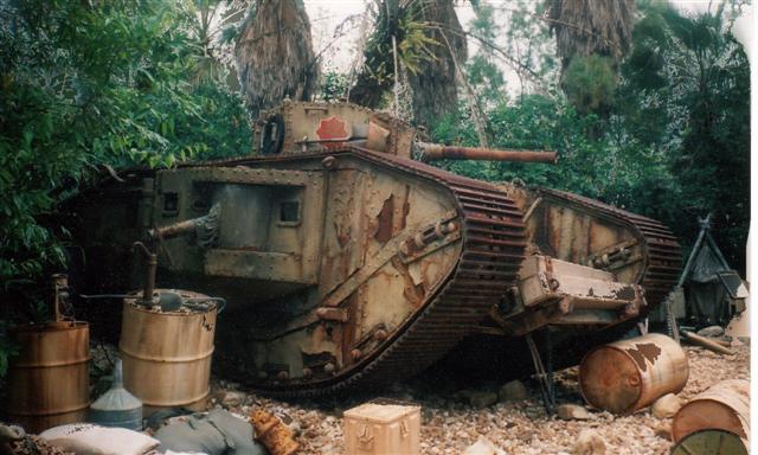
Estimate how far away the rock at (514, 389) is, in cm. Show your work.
Edges: (498, 391), (527, 391)
Real size ≈ 28.6 cm
Size in pixels = 527 - 498 = 29 px
Focal length ≈ 750 px
Depth = focal length * real size / size in pixels = 750 * 28.6 / 29 = 739.7 cm
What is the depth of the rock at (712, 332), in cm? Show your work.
Edges: (696, 331), (724, 331)
Real size ≈ 39.3 cm
Size in pixels = 724 - 696 = 28 px
Depth = focal length * real size / size in pixels = 750 * 39.3 / 28 = 1052.7 cm
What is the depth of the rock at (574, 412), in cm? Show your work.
Edges: (556, 412), (591, 413)
Real size ≈ 30.0 cm
Size in pixels = sqrt((591 - 556)^2 + (413 - 412)^2) = 35 px
Depth = focal length * real size / size in pixels = 750 * 30.0 / 35 = 642.9 cm
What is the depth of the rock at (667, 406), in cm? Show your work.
Edges: (655, 417), (678, 395)
Real size ≈ 28.0 cm
Size in pixels = sqrt((678 - 655)^2 + (417 - 395)^2) = 32 px
Depth = focal length * real size / size in pixels = 750 * 28.0 / 32 = 656.2 cm
